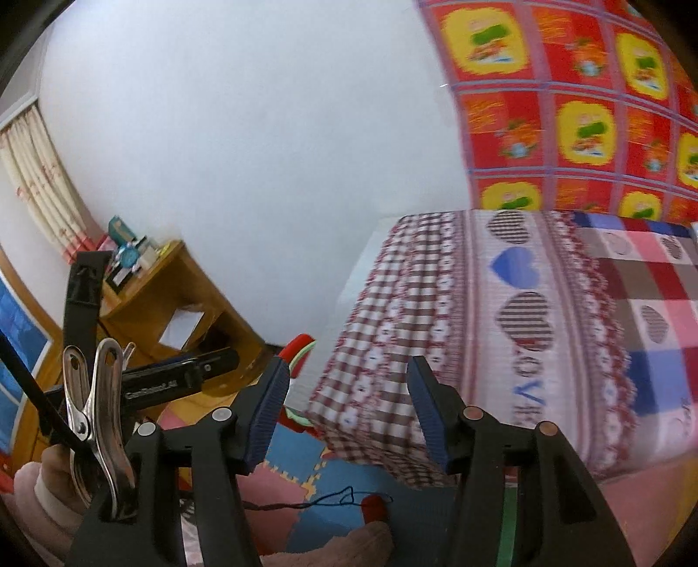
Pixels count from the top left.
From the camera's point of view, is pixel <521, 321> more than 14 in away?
nope

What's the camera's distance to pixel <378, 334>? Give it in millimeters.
approx. 325 mm

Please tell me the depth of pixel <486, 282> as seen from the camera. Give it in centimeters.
approx. 31.7 cm

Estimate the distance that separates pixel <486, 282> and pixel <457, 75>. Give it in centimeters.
approx. 30.1 cm

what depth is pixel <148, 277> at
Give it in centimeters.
approx. 83.0 cm

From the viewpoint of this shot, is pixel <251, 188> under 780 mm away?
yep

